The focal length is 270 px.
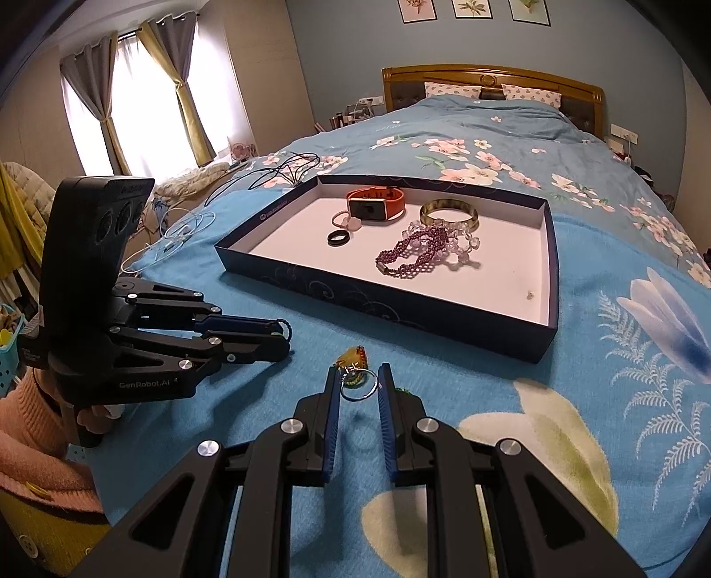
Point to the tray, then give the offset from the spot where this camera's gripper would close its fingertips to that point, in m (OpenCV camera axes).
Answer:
[549, 285], offset (0.136, -0.053, 0.029)

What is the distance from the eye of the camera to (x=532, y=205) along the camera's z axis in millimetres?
229

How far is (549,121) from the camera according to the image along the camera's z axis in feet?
3.367

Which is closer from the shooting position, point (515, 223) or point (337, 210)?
point (515, 223)

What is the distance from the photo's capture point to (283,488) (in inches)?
2.24

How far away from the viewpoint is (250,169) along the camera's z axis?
0.974 metres

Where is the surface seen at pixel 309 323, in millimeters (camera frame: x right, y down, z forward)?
(-34, 11, 195)

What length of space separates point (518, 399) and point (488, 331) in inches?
1.69

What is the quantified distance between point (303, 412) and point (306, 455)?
1.9 cm

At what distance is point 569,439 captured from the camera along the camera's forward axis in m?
0.099

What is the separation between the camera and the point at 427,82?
60.53 inches

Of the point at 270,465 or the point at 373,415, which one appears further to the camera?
the point at 373,415

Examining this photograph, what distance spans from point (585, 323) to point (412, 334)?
13.3 cm

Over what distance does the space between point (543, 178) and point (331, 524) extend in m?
0.830

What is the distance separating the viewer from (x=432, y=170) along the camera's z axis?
0.498 meters

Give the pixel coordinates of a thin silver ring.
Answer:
[358,388]

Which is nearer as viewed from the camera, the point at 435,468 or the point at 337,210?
the point at 435,468

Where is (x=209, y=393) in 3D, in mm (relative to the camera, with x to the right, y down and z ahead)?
(-102, 59, 163)

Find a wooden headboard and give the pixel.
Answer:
[489, 82]

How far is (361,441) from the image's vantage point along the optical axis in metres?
0.129
